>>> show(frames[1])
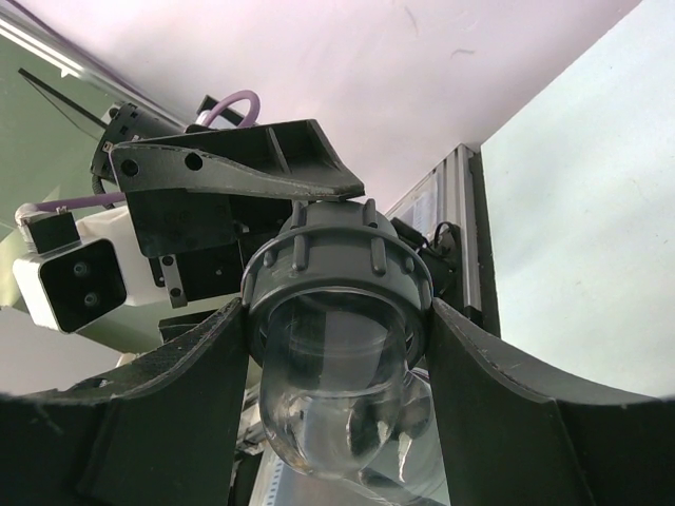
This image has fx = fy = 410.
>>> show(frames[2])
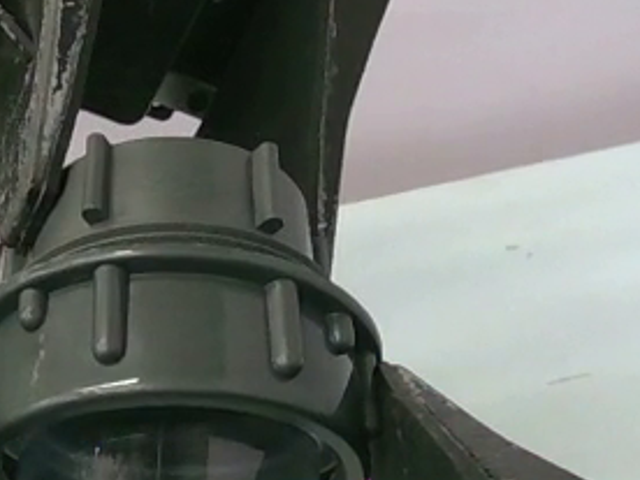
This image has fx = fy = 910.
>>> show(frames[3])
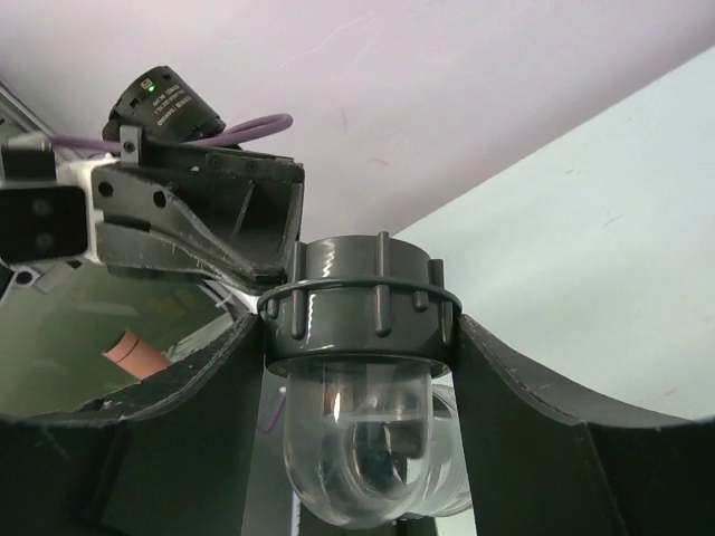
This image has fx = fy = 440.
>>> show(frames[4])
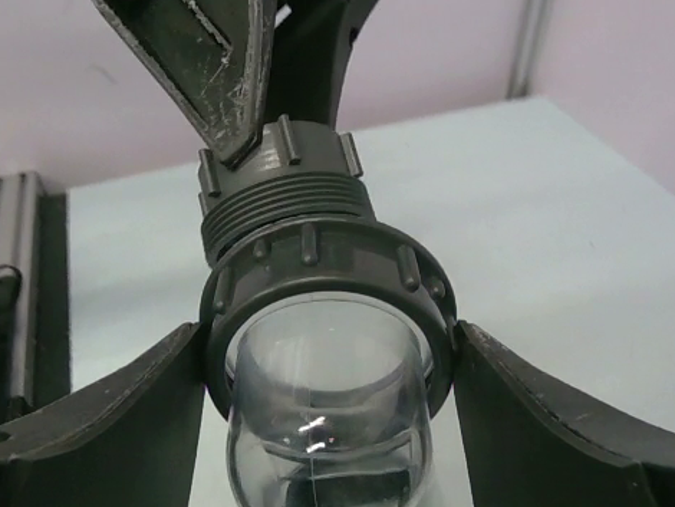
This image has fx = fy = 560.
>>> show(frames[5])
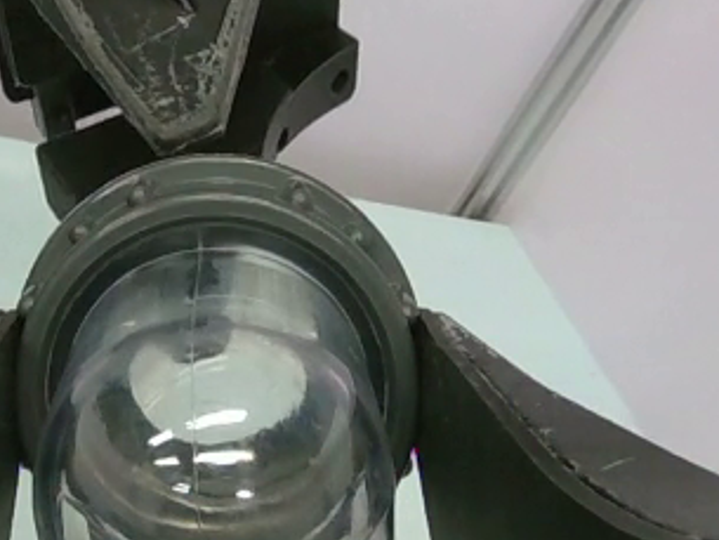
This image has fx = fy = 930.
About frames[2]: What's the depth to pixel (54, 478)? 5.0 inches.
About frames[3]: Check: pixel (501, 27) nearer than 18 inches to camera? No.
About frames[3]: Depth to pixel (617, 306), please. 17.7 inches.
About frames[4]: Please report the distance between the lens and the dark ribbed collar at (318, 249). 5.3 inches.
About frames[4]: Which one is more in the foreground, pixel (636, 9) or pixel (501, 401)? Pixel (501, 401).
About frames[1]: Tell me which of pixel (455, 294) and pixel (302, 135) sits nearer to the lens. Pixel (302, 135).
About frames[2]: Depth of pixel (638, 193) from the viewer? 28.3 inches.
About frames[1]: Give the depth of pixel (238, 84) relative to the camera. 29.8 inches.
